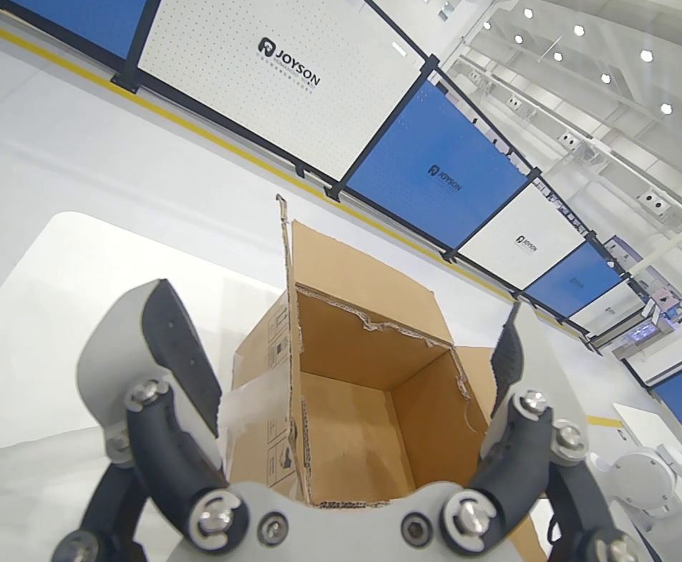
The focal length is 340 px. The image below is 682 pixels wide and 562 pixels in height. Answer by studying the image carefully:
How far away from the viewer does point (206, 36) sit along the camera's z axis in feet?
6.03

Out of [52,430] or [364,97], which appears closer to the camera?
[52,430]

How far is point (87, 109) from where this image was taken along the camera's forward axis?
5.240ft

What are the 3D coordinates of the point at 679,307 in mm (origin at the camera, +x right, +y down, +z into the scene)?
(4833, 370, 4546)

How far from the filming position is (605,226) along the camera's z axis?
5.30 m

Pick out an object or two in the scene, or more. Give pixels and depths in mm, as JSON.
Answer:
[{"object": "box", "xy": [373, 398], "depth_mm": 588}]

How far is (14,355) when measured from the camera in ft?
1.06

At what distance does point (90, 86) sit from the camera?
173.1 cm

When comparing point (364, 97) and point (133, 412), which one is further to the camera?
point (364, 97)

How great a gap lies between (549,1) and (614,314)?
4.99m

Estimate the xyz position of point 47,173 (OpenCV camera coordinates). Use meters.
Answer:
(-1.085, -0.398, 1.226)

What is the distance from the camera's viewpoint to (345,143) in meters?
2.38

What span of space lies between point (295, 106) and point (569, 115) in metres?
5.84

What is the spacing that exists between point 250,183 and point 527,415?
214.5cm

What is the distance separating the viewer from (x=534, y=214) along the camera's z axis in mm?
2989

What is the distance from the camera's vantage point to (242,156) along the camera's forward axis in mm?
2195

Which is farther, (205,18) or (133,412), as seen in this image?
(205,18)

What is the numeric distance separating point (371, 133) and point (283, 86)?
0.65m
